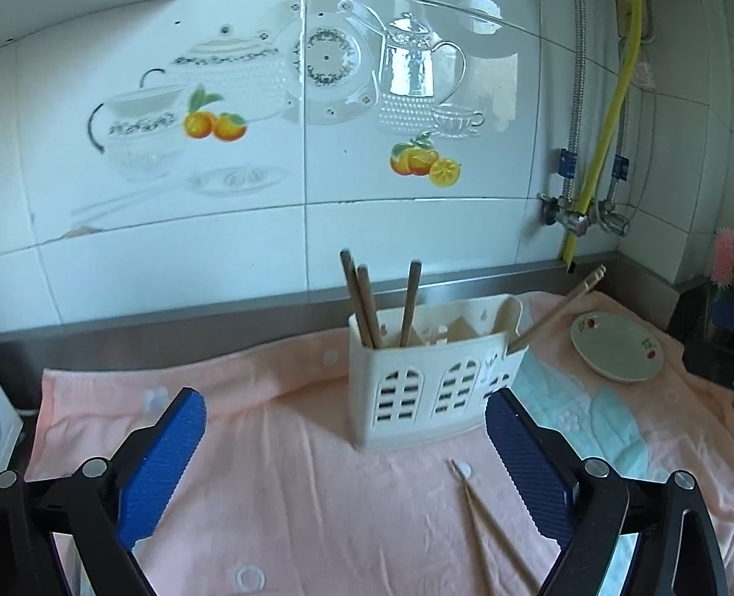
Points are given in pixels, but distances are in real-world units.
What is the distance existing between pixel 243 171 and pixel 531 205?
413 millimetres

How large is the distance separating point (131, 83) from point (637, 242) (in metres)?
0.871

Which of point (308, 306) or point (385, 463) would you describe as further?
point (308, 306)

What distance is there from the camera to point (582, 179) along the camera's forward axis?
512mm

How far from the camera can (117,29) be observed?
21.4 centimetres

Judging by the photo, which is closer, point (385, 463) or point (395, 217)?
point (385, 463)

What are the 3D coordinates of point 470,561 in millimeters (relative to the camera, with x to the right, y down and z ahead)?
(97, 237, 252)

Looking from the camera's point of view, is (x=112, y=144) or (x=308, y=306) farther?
(x=308, y=306)

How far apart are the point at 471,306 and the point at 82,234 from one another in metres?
0.442

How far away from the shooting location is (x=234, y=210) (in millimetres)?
359

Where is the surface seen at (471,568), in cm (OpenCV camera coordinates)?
(9.7, 24.1, 24.4)

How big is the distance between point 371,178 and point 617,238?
584mm

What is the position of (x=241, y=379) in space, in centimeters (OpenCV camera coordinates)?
(-14.6, 9.6, 39.8)

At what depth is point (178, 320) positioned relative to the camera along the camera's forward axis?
370 millimetres

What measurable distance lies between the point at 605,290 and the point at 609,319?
0.357 ft

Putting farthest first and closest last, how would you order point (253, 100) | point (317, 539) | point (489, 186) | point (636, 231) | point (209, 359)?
point (636, 231) → point (489, 186) → point (209, 359) → point (253, 100) → point (317, 539)

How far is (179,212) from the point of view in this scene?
337 millimetres

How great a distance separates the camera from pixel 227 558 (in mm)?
238

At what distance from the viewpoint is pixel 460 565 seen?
9.79 inches

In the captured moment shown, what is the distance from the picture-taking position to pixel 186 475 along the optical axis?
1.004ft

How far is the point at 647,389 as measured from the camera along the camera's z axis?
1.415 ft

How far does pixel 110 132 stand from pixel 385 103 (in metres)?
0.298

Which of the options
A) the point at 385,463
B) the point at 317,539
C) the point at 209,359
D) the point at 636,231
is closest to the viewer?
the point at 317,539
